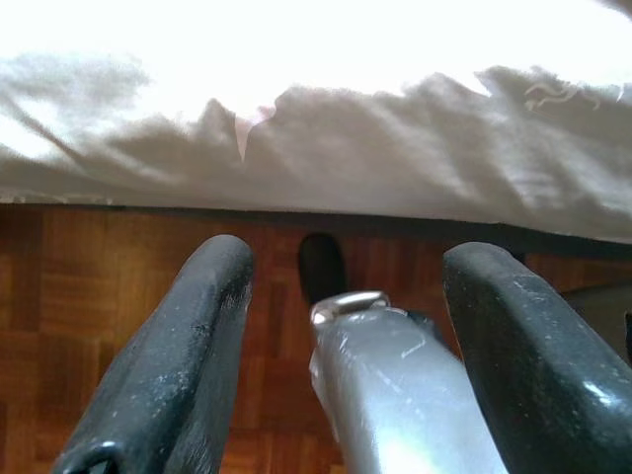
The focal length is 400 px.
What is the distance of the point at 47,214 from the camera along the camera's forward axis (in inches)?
26.51

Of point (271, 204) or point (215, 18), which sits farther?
point (271, 204)

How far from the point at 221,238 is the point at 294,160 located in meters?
0.132

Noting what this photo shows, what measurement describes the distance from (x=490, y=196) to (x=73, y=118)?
0.239 metres

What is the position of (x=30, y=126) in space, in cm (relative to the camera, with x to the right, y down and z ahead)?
(-16.2, -6.1, 22.3)

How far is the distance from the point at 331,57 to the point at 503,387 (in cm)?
17.1

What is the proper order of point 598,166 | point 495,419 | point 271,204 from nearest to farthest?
point 495,419 < point 598,166 < point 271,204

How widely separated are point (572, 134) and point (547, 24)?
0.055 m

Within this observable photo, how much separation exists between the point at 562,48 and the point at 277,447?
714 millimetres

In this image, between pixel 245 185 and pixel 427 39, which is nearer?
pixel 427 39

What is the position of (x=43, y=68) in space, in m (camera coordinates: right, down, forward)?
(-0.146, -0.089, 0.212)

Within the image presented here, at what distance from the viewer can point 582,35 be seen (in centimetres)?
18.6

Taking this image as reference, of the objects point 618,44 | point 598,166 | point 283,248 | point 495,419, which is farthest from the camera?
point 283,248

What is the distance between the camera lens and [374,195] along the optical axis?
239 millimetres

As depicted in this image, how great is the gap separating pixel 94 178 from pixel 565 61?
10.50 inches

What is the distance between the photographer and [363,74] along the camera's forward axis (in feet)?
0.638

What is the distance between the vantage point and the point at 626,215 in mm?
228

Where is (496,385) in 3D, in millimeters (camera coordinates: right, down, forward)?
(35, 29, 77)

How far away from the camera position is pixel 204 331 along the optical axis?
6.3cm

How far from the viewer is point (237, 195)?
0.251m

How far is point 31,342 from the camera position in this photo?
2.276 ft

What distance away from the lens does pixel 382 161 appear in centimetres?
21.7
